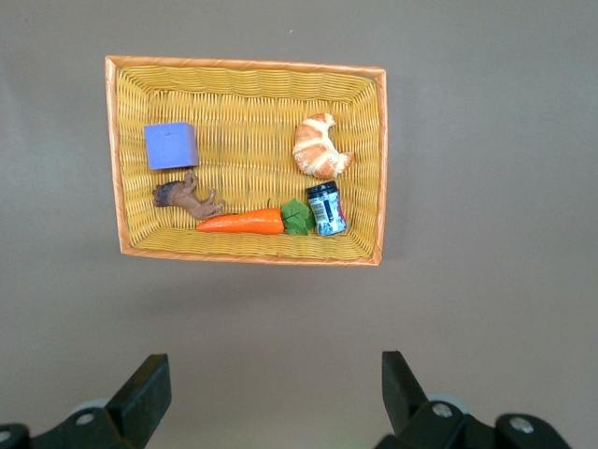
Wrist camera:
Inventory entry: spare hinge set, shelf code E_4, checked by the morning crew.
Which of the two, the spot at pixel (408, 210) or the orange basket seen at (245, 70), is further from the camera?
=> The spot at pixel (408, 210) lies farther out.
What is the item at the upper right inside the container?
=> It is a croissant.
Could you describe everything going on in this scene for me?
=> A yellow woven basket with an orange-brown rim sits on a plain grey surface, holding a blue block, a brown animal figure, a carrot with a green top, a croissant and a small blue container with a dark lid. Two black gripper fingers reach in from the bottom edge of the picture.
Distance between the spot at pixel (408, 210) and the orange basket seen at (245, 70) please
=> approx 33.0 centimeters
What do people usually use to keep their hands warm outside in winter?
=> Gloves or mittens
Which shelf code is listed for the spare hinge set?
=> The shelf code is E_4.
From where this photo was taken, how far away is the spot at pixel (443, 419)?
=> I'd estimate 10.0 centimeters.
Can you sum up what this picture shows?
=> It shows a woven basket holding a few small, mixed objects on a grey surface, with a black gripper at the bottom edge.
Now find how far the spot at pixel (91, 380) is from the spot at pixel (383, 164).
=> Best guess: 61.1 centimeters.
